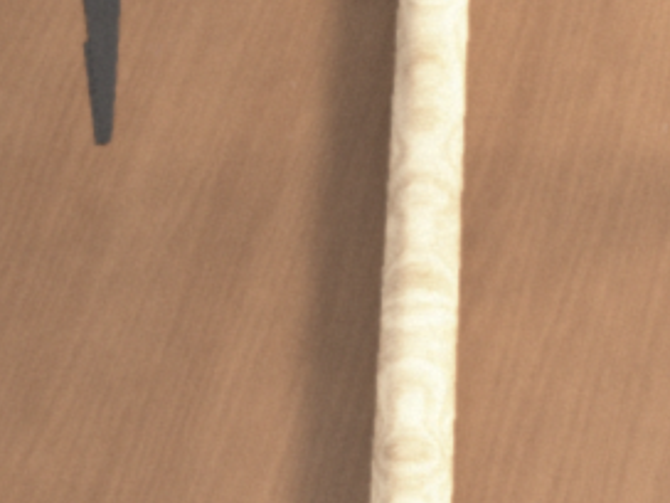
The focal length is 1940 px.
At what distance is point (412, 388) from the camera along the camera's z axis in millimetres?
603

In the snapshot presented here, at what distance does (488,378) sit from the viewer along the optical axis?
63.0 centimetres

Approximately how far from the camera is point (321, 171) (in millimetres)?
683

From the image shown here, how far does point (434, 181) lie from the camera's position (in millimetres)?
645

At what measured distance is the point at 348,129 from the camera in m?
0.69
